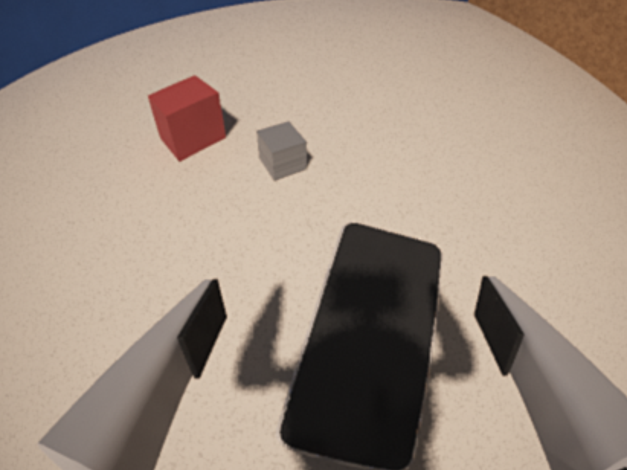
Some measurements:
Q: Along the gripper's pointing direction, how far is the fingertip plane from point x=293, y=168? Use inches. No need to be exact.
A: 7
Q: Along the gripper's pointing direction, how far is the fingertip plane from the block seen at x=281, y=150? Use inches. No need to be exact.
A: 6
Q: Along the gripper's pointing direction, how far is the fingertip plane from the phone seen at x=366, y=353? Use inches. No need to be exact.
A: 2
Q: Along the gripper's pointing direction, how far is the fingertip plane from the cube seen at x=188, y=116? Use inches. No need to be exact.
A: 7
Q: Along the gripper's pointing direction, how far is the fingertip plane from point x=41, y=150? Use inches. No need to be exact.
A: 7
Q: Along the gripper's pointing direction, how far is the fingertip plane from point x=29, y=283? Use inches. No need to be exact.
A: 2
